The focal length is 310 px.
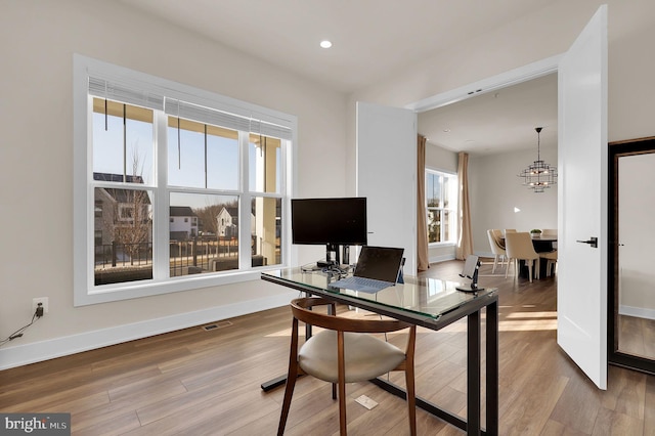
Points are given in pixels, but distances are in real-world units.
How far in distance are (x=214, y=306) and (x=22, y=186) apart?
73.9 inches

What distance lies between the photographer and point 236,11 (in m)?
2.79

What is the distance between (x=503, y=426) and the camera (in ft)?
5.40

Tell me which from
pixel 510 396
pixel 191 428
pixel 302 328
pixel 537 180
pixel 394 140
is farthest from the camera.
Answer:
pixel 537 180

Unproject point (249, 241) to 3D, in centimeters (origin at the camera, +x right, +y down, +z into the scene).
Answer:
(-93, 27, 368)

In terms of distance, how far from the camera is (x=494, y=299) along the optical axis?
1.49 meters

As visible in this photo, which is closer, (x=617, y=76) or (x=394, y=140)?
(x=617, y=76)

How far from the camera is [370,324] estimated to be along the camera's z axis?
4.09 feet

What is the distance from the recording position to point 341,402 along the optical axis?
1.28 m

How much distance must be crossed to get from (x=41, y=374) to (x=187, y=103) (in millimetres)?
2525

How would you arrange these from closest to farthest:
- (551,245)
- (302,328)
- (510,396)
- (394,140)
(510,396) < (302,328) < (394,140) < (551,245)

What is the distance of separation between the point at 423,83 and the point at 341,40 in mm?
1106

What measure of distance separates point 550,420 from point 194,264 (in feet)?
10.4

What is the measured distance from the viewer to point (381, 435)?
61.5 inches

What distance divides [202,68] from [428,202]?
21.2 feet

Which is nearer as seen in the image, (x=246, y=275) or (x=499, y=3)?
(x=499, y=3)

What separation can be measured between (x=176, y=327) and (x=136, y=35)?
108 inches

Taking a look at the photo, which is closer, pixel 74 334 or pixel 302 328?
pixel 74 334

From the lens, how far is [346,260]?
2.45 metres

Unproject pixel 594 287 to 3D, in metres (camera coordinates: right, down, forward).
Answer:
(1.78, 0.46, 2.06)

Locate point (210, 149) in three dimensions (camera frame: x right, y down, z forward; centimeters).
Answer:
(-130, -76, 343)

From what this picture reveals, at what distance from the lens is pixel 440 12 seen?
2.80 m

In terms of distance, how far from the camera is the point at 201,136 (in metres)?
3.36
